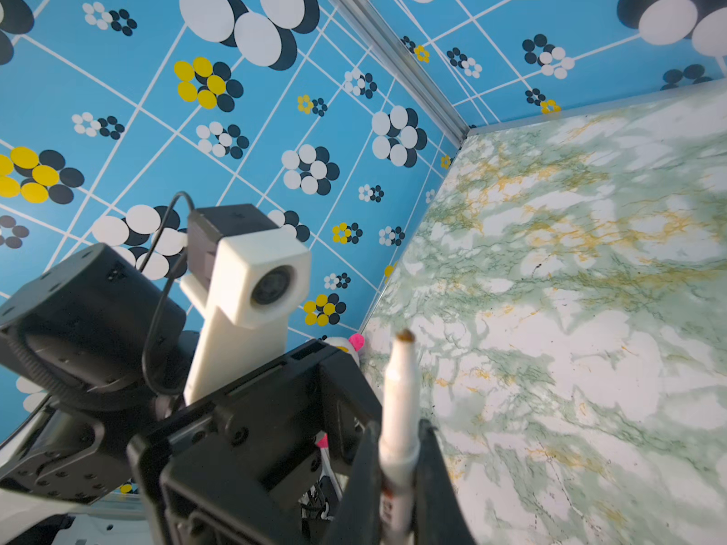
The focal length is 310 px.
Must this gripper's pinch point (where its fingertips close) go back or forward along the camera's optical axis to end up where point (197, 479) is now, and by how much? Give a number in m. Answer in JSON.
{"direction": "forward", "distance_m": 0.022}

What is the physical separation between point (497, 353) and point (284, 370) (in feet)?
1.078

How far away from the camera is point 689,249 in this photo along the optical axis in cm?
27.7

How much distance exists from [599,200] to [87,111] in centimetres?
74.4

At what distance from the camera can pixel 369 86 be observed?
0.646 m

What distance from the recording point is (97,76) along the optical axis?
19.11 inches

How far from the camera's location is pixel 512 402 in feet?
1.178

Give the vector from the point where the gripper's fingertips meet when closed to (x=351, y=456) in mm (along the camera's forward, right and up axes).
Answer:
(77, -14, -47)

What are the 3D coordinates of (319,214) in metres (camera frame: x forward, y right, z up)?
(0.671, -0.091, 0.120)

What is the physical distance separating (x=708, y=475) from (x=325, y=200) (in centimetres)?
64.4

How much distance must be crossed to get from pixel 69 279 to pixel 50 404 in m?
0.072

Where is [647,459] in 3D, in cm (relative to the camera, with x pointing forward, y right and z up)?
(24.6, 24.8, -15.4)

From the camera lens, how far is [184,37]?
512mm

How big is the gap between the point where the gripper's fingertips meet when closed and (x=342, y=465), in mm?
105

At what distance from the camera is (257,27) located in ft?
1.789

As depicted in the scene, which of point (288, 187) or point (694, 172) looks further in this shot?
point (288, 187)

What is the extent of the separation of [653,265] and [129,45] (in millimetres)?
758

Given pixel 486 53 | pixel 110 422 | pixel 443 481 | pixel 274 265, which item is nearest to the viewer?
pixel 443 481

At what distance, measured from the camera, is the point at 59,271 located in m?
0.176

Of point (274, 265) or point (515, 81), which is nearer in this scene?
point (274, 265)

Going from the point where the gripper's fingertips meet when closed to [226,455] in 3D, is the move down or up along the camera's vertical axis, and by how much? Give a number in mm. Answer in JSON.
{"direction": "down", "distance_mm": 19}

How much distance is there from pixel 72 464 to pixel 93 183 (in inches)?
18.55

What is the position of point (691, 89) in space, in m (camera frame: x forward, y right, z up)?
(0.342, 0.418, 0.220)

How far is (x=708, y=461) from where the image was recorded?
21.8cm

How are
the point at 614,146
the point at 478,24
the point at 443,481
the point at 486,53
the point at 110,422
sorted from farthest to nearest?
the point at 486,53, the point at 478,24, the point at 614,146, the point at 110,422, the point at 443,481

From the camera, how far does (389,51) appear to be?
62.4cm

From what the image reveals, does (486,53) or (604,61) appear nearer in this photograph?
(604,61)
